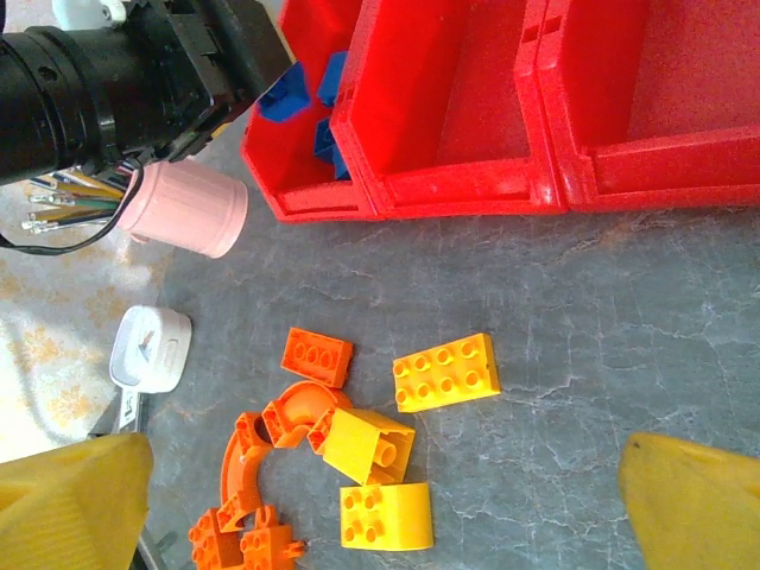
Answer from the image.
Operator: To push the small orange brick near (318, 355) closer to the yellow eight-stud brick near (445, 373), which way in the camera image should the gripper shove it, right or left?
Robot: right
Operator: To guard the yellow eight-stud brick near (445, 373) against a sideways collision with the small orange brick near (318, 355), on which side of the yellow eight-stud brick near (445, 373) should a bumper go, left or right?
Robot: left
